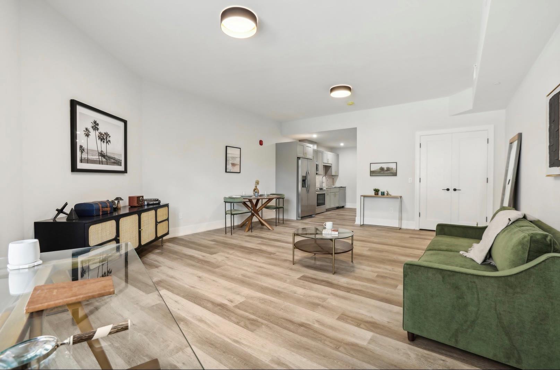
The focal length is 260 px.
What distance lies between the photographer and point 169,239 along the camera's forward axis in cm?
471

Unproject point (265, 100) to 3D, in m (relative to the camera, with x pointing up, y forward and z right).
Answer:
(1.85, 5.65, -0.32)

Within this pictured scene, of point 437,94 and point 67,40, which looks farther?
point 437,94

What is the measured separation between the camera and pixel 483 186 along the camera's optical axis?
5074mm

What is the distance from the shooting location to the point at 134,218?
11.1ft

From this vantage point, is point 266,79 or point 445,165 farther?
point 445,165

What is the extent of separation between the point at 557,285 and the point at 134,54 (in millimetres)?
4795

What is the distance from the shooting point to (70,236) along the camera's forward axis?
2.45 metres

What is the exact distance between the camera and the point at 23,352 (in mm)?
840

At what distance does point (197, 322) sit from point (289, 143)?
19.2 ft

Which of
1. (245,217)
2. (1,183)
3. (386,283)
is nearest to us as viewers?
(1,183)

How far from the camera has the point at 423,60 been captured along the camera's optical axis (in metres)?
3.68

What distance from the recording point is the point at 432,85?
15.2ft

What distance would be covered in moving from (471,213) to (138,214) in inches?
237

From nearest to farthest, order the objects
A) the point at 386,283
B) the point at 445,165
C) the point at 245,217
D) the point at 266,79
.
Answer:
the point at 386,283, the point at 266,79, the point at 445,165, the point at 245,217

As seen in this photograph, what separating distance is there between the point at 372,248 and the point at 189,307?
2985mm

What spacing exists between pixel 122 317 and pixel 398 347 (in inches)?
66.1

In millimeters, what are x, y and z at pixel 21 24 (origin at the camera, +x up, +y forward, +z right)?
(1496, 2389, -2399)

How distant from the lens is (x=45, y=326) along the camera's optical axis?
1.08 meters

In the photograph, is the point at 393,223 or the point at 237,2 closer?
the point at 237,2

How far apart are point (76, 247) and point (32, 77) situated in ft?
5.53

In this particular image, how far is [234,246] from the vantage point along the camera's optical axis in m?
4.27

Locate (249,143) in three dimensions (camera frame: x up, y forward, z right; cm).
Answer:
(106, 663, -80)
